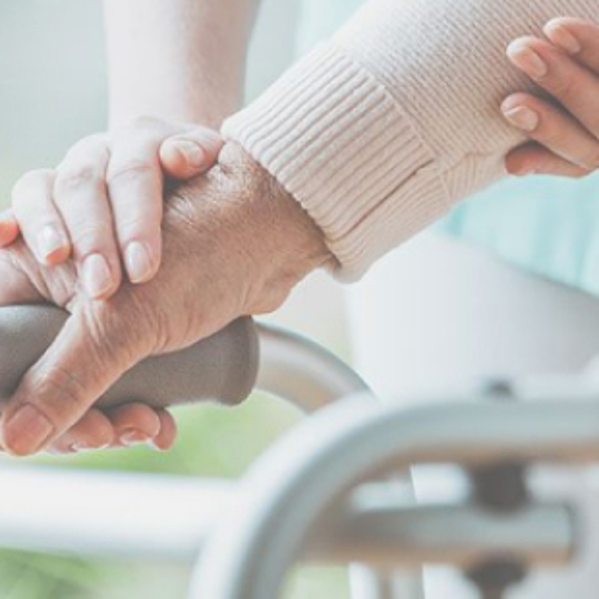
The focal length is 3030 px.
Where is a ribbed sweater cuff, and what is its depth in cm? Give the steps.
Location: (344, 155)
Endpoints: (279, 80), (410, 234)
Span in pixels = sqrt((410 - 279)^2 + (234 - 80)^2) = 202 px
Real span ≈ 8.5 cm
Depth = focal length * real span / span in pixels = 3030 * 8.5 / 202 = 127.5 cm
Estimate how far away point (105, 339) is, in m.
1.212
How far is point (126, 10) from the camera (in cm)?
140.2
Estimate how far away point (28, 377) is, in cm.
119.9
